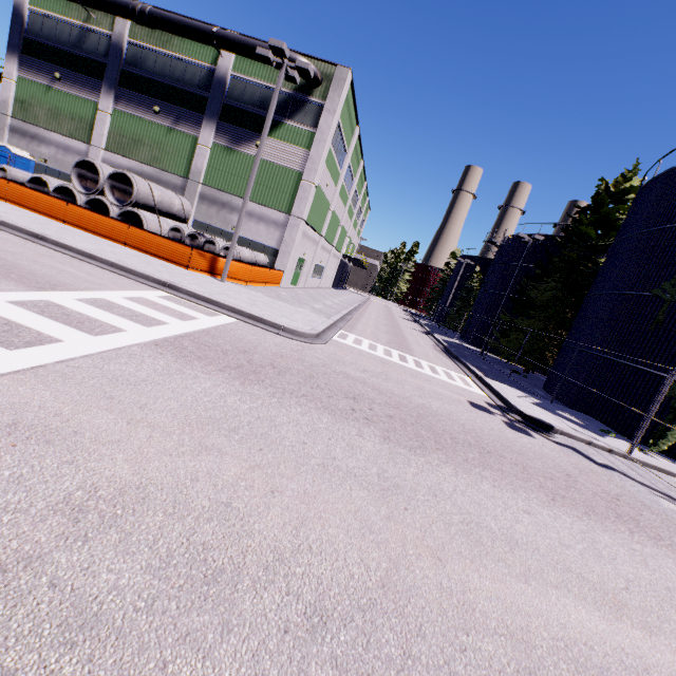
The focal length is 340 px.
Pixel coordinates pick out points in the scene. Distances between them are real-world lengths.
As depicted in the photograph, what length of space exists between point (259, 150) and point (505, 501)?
621 inches

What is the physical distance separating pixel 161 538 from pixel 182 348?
15.7 ft

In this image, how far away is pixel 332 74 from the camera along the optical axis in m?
22.5

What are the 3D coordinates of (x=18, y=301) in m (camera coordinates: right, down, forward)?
(-6.04, -0.69, 6.39)

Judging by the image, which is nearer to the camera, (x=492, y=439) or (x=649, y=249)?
(x=492, y=439)

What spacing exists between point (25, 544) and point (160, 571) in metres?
0.93

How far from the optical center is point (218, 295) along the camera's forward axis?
41.2ft

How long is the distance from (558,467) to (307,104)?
2537 cm

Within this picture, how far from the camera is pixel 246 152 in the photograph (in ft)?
78.6

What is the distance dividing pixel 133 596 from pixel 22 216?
18.6 metres

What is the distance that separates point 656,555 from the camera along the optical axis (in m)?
5.48

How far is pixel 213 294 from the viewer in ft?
40.9

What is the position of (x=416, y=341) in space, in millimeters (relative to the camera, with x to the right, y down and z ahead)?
(5304, 249, 22781)

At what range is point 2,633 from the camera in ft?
6.26

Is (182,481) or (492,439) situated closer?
(182,481)

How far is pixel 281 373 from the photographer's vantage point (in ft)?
25.0

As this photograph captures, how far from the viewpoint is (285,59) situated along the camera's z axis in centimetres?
1423

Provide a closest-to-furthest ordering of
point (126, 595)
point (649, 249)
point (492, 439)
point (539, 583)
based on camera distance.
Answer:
point (126, 595), point (539, 583), point (492, 439), point (649, 249)

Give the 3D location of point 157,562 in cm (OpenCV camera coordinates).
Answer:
(-138, 172, 259)

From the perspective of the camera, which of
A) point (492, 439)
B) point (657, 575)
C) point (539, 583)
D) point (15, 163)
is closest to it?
point (539, 583)

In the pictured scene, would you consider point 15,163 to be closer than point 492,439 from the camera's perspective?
No

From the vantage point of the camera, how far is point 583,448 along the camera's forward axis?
396 inches

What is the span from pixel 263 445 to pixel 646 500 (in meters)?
9.08
